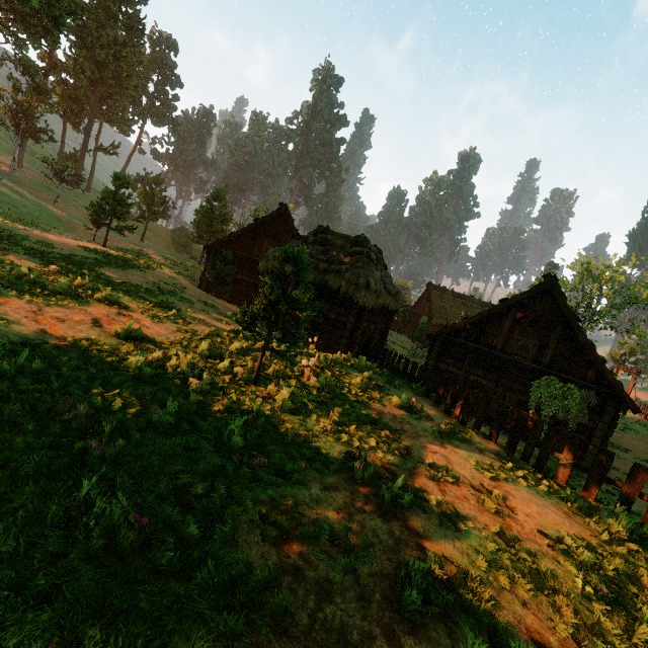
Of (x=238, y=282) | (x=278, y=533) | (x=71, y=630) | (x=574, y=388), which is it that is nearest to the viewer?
(x=71, y=630)

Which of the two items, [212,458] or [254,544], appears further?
[212,458]

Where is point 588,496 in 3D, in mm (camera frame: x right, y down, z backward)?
(6247, 4073, -7645)

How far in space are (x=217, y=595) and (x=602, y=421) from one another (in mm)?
17242

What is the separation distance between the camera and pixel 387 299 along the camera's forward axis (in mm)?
16750

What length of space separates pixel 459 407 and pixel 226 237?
63.3 feet

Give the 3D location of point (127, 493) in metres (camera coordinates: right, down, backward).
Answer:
(-2.25, 1.94, -3.70)

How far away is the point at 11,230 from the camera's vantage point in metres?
17.4

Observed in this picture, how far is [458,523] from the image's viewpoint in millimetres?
5090

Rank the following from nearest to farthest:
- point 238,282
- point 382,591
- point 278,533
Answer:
point 382,591 → point 278,533 → point 238,282

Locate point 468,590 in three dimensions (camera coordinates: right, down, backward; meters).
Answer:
(1.69, 3.13, -3.80)

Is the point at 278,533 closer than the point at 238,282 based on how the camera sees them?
Yes

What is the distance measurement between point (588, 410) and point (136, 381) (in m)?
17.7

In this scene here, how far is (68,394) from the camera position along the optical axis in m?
5.14

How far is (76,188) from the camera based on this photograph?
156ft

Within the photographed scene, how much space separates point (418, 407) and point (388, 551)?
21.5ft

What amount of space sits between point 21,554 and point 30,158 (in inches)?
2790

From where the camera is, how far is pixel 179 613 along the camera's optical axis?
2693mm

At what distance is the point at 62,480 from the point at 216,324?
1015 centimetres

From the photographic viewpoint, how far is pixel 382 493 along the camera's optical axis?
511 centimetres

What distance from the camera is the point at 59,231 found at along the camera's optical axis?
93.2ft

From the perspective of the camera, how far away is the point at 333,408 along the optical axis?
301 inches

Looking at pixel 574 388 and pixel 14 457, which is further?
pixel 574 388
